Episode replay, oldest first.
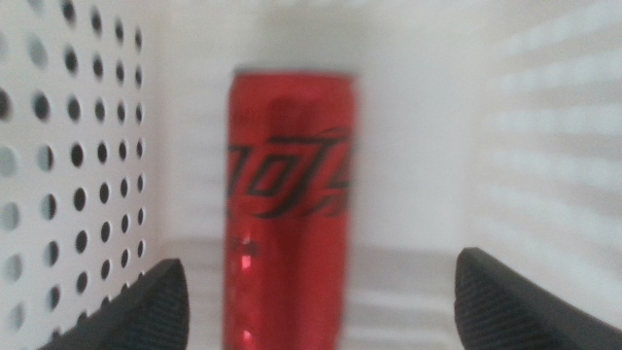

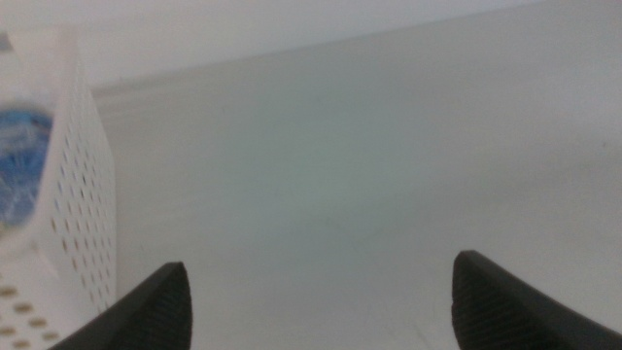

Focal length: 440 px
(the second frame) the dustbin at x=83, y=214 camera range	11.2 inches.
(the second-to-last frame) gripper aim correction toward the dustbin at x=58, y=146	3.5 inches to the left, 1.1 inches up.
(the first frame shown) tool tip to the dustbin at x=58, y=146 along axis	1.6 inches.
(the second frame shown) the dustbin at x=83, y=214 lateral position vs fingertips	5.9 inches to the left.
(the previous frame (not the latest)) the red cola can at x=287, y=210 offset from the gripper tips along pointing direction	2.6 inches.
